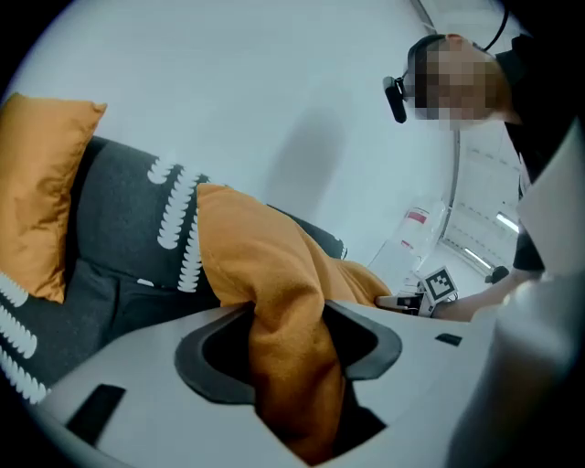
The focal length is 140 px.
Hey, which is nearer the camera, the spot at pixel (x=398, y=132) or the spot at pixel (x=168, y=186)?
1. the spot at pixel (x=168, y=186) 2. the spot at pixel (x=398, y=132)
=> 1.
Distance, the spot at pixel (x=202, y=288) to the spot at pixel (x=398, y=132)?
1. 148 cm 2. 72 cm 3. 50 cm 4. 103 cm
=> 4.
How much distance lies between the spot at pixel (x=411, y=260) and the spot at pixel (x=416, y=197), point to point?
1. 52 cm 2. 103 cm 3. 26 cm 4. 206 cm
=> 1.
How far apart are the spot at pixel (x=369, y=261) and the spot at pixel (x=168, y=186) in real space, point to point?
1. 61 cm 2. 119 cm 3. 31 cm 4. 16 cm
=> 2.
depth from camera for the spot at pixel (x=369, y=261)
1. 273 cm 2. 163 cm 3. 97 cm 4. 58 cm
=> 3.
